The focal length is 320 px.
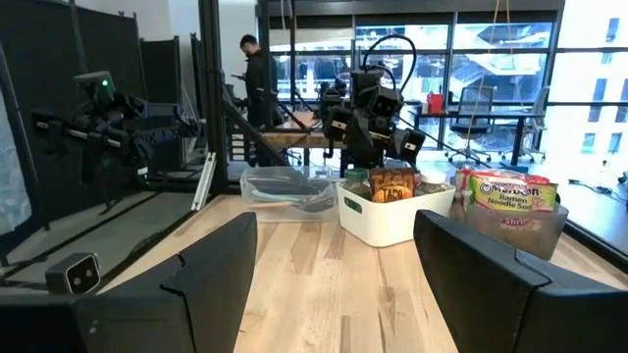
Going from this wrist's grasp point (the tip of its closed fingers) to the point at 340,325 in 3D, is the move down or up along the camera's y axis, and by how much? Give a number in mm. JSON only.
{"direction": "down", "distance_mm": 151}

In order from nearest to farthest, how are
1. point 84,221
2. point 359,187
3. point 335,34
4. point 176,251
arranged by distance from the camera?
point 176,251, point 359,187, point 84,221, point 335,34

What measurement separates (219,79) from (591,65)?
219.18 inches

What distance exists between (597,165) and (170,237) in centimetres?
526.6

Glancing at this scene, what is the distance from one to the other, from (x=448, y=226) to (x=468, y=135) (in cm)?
493.5

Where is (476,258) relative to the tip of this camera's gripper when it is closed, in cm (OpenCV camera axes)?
(2.7, 0.1, -3.6)

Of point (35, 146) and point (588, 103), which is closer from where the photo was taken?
point (35, 146)

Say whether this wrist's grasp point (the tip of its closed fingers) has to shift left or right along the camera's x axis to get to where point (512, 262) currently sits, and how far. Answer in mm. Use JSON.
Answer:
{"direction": "right", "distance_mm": 33}

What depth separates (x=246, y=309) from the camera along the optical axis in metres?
0.383

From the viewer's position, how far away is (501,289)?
6.6cm

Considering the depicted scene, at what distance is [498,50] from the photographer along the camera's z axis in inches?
178.03

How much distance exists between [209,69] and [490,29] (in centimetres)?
500.7

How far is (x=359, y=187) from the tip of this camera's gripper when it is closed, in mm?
472

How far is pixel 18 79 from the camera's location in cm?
225.1

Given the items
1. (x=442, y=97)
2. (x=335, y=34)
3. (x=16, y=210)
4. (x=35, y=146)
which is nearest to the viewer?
(x=16, y=210)

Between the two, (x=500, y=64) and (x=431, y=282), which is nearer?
(x=431, y=282)

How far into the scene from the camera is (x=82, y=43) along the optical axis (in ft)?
8.699

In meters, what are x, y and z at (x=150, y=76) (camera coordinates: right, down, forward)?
(-1.706, -1.029, 3.358)

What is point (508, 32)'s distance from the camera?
444.3cm

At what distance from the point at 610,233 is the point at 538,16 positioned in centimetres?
336.4

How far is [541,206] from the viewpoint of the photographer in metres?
0.482

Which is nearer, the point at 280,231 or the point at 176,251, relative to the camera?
the point at 176,251

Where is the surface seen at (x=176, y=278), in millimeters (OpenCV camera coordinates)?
(-27, 21, 63)

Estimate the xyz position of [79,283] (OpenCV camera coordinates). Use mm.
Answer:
(-281, 133, 383)

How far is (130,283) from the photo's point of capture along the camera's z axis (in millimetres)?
62

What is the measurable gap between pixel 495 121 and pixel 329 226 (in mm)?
4721

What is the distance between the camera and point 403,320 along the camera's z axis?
0.367 metres
